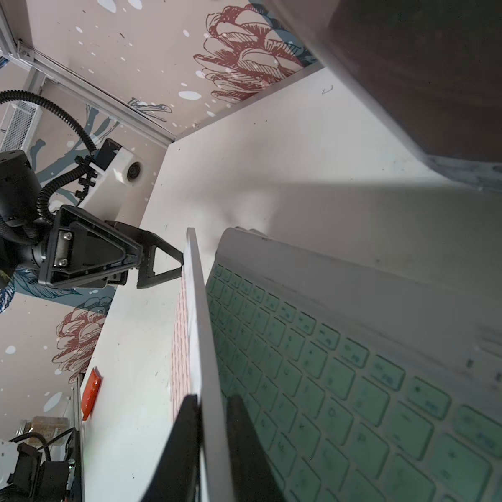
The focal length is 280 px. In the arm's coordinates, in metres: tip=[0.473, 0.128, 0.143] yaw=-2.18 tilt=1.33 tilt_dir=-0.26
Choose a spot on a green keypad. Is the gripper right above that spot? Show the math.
Green keypad: pixel (334, 391)
Going straight down, the gripper lands at: (341, 431)
Offset right in the picture ≈ 0.001 m
Offset up in the picture ≈ 0.016 m
Picture right, in the arm's axes = (cos(yaw), sin(yaw)) = (cos(-2.18), sin(-2.18)) = (-0.572, -0.820)
Picture up, in the arm's axes = (-sin(yaw), cos(yaw)) = (0.820, -0.572)
Move = offset right × picture right + offset up × picture up = 0.001 × (-0.572, -0.820) + 0.016 × (0.820, -0.572) = (0.013, -0.010) m
New position = tip + move = (0.473, 0.128) + (0.013, -0.010) = (0.486, 0.118) m
Distance to move = √(0.013² + (-0.010)²) = 0.016 m
Lined up (within 0.02 m)? 0.016 < 0.02, so yes
